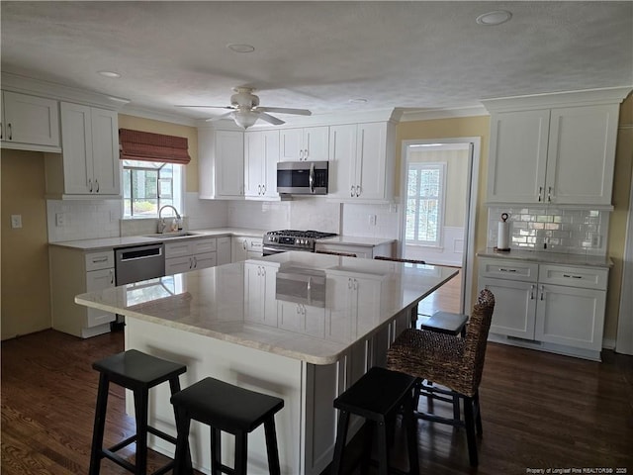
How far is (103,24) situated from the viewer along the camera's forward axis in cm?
243

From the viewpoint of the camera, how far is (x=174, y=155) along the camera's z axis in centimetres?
546

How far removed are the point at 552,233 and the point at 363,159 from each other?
2138mm

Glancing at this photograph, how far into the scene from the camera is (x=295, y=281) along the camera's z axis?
2604 mm

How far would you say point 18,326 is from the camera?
4.11 m

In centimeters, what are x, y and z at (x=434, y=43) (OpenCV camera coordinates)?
(73, -121, 261)

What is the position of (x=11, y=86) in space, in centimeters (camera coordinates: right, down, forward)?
(-260, -128, 359)

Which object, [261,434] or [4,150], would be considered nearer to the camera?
[261,434]

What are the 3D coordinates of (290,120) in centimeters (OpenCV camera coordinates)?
(-33, -149, 535)

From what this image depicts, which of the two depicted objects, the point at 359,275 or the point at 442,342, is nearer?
the point at 442,342

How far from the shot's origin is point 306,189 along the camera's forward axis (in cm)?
525

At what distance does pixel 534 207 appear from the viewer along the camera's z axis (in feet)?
13.4

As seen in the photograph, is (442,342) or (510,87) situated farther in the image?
(510,87)

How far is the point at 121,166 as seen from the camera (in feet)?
15.9

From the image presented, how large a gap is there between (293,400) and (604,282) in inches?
124

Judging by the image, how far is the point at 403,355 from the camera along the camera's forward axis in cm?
224

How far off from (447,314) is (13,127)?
390 centimetres

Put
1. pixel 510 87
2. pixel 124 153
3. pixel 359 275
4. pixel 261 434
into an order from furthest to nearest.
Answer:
1. pixel 124 153
2. pixel 510 87
3. pixel 359 275
4. pixel 261 434

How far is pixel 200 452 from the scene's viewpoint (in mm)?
2191

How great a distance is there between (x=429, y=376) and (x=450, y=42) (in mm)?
1978

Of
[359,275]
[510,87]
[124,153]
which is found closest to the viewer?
[359,275]

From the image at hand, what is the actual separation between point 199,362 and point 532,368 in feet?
9.44

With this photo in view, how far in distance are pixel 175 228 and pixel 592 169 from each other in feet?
15.5
